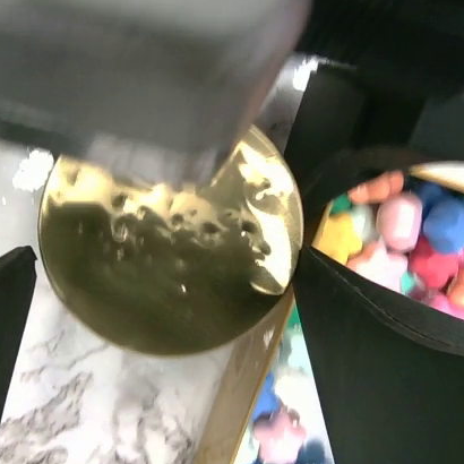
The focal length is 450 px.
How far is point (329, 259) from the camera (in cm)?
12.7
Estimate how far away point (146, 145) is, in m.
0.04
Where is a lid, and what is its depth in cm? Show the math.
Pixel: (170, 252)
Endpoints: (46, 268), (301, 228)
Apparent size = √((301 - 46)² + (268 - 228)²) = 258 px
Real size ≈ 7.9 cm
Distance from the camera = focal length · real size / apparent size = 450 · 7.9 / 258 = 13.8 cm
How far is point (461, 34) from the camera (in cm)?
2.9
